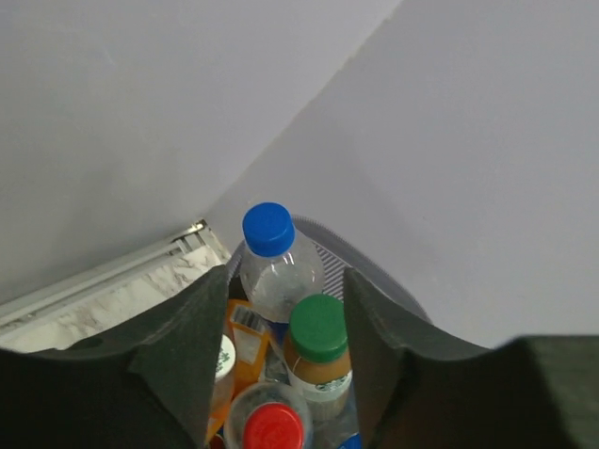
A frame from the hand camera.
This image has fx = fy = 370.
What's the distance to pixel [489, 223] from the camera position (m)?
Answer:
Looks like 0.413 meters.
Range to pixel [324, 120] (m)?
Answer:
Close to 0.473 meters.
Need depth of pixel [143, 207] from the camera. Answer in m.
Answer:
0.432 meters.
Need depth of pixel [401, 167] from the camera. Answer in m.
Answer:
That's 0.442 meters.
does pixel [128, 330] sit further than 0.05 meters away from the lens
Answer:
Yep.
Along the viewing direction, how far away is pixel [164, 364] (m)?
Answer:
Its depth is about 0.076 meters.
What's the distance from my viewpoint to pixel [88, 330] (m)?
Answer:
Roughly 0.436 meters.
